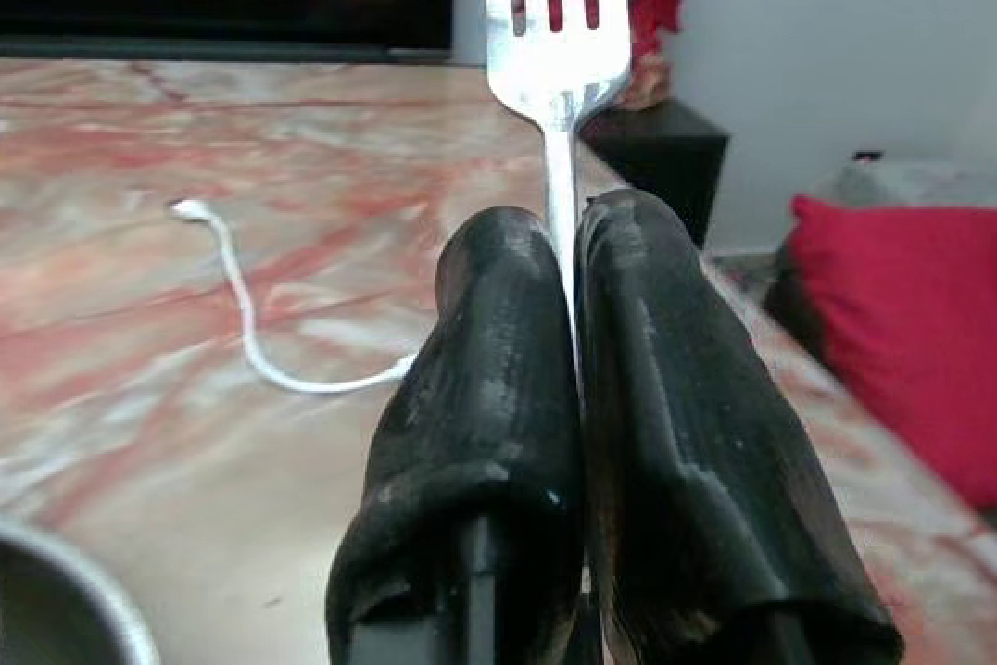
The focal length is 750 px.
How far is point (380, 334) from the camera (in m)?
0.377
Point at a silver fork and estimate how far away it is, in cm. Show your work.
Location: (556, 78)
Edges: (500, 98), (616, 93)
Size in the image = sqrt((616 - 500)^2 + (98 - 93)^2) = 116 px
Actual size ≈ 1.9 cm
Depth = focal length * actual size / size in the image = 750 * 1.9 / 116 = 12.3 cm
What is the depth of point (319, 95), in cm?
70.9
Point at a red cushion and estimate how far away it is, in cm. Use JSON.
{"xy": [934, 336], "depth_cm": 80.9}
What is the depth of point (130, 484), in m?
0.279
